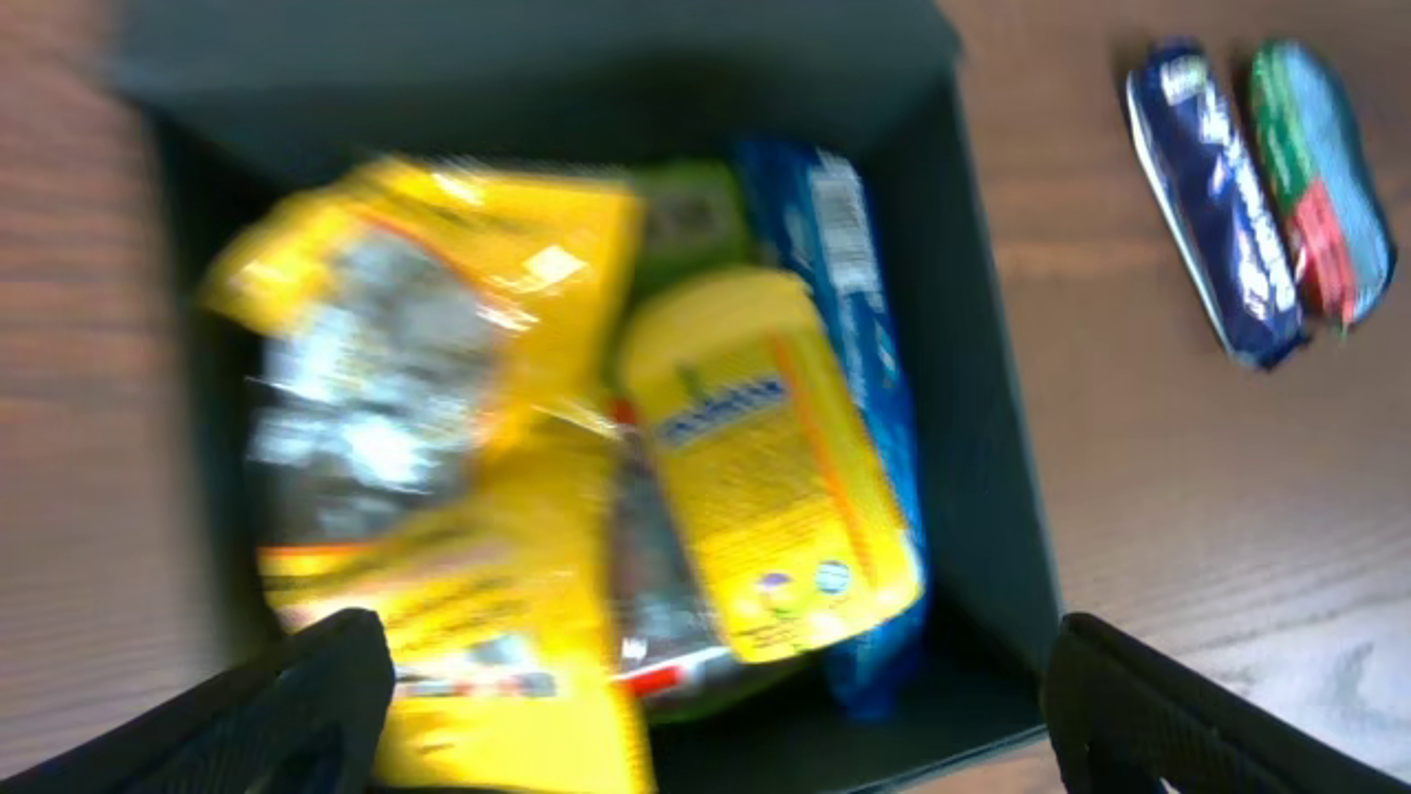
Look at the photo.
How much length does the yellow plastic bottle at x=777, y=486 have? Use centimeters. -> 9.1 cm
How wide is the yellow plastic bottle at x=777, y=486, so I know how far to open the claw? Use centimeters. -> 4.9 cm
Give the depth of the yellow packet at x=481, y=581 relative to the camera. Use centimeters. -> 15.0 cm
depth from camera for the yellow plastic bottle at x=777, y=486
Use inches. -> 6.4 in
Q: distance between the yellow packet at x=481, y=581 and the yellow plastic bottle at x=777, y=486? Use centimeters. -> 6.7 cm
